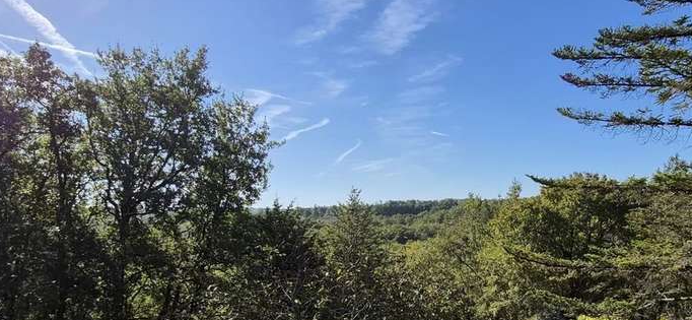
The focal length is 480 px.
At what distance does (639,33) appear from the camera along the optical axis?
7.31 metres

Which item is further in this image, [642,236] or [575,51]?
[642,236]

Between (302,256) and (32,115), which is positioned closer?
(302,256)

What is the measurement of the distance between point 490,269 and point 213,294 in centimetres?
1198

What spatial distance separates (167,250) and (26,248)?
3831mm

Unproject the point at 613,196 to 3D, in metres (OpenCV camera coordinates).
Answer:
(4.73, 0.65, 7.96)

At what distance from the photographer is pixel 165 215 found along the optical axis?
58.5 feet

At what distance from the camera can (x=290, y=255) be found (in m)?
11.8

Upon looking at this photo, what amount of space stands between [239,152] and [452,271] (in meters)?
10.7

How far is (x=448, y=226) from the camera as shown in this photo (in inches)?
1798

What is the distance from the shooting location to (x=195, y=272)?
51.0ft

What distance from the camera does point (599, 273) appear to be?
783cm

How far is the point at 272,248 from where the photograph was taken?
41.6 feet

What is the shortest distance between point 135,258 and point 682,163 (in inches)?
597

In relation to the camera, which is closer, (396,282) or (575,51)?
(575,51)

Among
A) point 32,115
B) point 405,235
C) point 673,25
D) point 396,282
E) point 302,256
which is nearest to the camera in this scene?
point 673,25

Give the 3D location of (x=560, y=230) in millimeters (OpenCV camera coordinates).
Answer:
(8980, 2927, 19035)

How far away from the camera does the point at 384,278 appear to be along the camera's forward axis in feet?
32.0

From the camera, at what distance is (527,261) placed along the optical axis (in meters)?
8.83

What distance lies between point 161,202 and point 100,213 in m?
2.24

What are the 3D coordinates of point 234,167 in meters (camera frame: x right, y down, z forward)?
(-4.08, 0.32, 19.23)

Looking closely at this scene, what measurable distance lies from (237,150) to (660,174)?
1554 cm

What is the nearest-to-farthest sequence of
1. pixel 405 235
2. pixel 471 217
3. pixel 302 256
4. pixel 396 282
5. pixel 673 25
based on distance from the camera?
pixel 673 25
pixel 396 282
pixel 302 256
pixel 471 217
pixel 405 235
